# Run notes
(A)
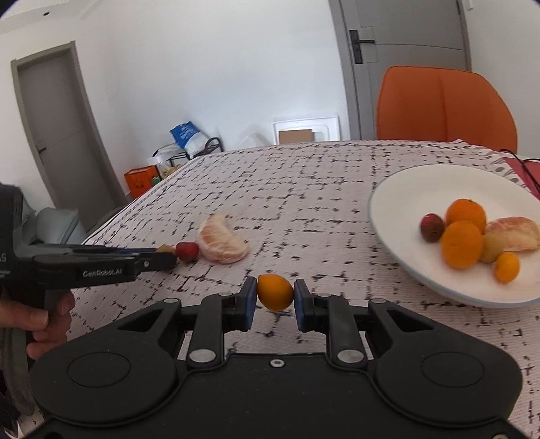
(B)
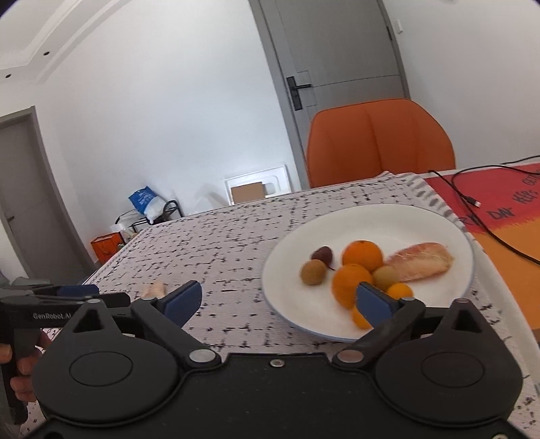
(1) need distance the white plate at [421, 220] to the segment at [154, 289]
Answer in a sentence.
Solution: The distance separating the white plate at [421, 220] and the segment at [154, 289] is roughly 0.35 meters.
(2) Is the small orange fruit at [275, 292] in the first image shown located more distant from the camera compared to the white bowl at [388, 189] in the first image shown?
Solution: no
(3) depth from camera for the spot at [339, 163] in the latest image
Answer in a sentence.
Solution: The camera depth at the spot at [339, 163] in the latest image is 0.71 meters.
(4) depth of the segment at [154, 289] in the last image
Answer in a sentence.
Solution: The segment at [154, 289] in the last image lies at roughly 0.31 meters from the camera.
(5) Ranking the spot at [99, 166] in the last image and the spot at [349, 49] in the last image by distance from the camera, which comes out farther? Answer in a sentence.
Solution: In terms of distance to the camera, between the spot at [99, 166] in the last image and the spot at [349, 49] in the last image the larger belongs to the spot at [99, 166] in the last image.
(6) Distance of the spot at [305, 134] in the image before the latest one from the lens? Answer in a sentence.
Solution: The distance between the lens and the spot at [305, 134] in the image before the latest one is 1.67 meters.
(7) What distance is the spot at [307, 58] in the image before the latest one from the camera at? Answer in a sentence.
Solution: The z-distance from the camera to the spot at [307, 58] in the image before the latest one is 1.39 meters.
